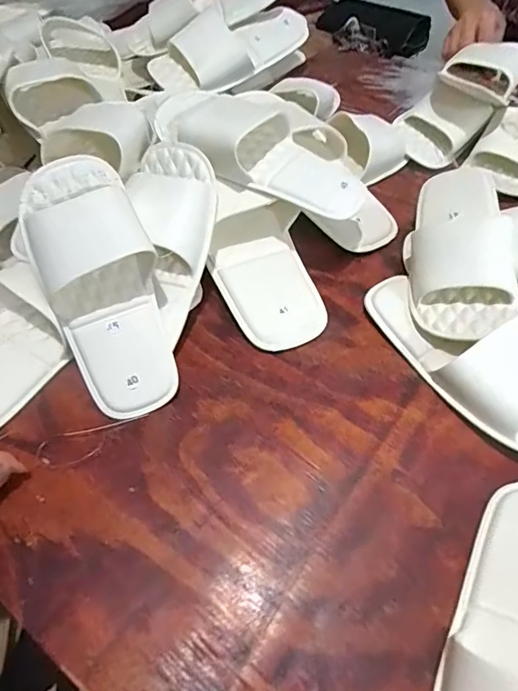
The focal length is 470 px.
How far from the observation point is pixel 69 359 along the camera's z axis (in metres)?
0.45

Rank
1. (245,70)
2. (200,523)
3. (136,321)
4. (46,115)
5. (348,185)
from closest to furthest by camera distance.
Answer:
1. (200,523)
2. (136,321)
3. (348,185)
4. (46,115)
5. (245,70)

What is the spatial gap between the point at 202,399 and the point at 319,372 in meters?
0.12

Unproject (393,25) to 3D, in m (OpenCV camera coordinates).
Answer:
(0.247, -0.587, 0.854)

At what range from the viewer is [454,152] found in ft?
2.06

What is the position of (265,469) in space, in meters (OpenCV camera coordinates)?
(0.006, 0.105, 0.394)

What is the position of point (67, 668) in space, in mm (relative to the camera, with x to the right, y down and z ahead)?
(-131, 221, 318)

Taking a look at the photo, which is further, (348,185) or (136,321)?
(348,185)

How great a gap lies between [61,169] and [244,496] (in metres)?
0.32

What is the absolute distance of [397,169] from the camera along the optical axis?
621 mm

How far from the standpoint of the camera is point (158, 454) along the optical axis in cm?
40.1

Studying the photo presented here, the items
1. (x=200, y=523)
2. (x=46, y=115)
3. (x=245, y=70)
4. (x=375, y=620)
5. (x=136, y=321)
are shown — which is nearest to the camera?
(x=375, y=620)

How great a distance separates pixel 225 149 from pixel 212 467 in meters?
0.30

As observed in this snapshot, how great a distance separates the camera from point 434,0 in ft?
6.49

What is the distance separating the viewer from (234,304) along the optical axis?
479mm

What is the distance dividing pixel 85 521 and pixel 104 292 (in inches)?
7.64

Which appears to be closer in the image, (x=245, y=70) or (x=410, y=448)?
(x=410, y=448)

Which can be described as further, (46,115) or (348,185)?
(46,115)

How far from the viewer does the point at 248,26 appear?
2.429ft

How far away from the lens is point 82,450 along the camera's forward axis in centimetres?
40.2

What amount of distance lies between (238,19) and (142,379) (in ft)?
2.10

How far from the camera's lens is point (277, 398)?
431 millimetres

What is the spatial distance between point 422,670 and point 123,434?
28.7cm
